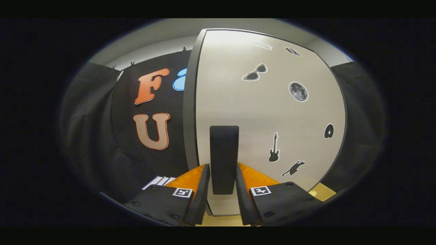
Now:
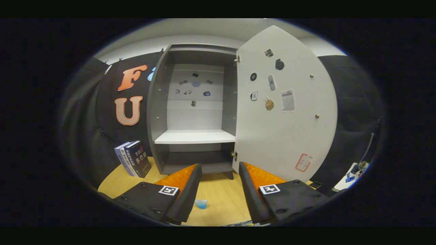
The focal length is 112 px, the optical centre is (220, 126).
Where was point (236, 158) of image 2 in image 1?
hidden
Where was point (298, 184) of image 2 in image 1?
on the gripper
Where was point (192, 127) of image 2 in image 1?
hidden
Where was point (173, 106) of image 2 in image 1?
hidden
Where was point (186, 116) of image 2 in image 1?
hidden
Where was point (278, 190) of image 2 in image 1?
on the gripper
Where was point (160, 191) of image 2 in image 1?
on the gripper
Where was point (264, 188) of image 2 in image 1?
on the gripper
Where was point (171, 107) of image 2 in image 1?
hidden
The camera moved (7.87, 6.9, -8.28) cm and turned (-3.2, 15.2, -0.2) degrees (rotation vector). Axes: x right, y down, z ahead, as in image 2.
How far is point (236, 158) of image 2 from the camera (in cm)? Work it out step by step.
Match in image 1: hidden, so can't triangulate
Depth by eye ≈ 29.6 cm
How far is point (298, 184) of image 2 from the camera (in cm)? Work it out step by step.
Match in image 1: it moves with the camera, so can't triangulate
Depth by eye ≈ 6.4 cm
